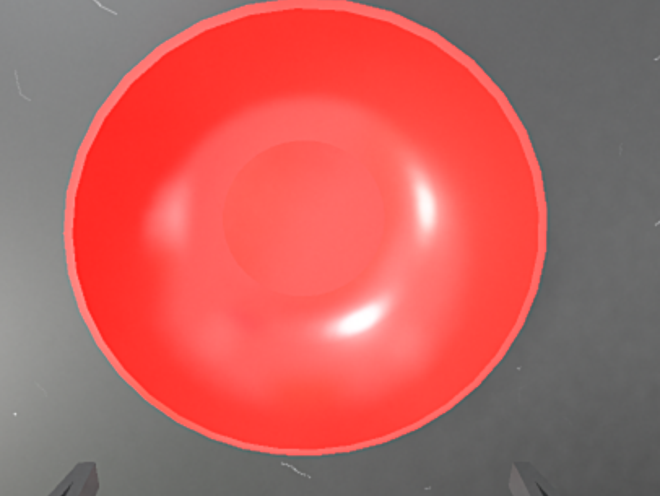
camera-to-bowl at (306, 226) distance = 0.286 m.
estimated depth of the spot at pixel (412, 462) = 0.344 m.
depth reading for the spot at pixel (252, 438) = 0.264 m.
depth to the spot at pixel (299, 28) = 0.219 m.
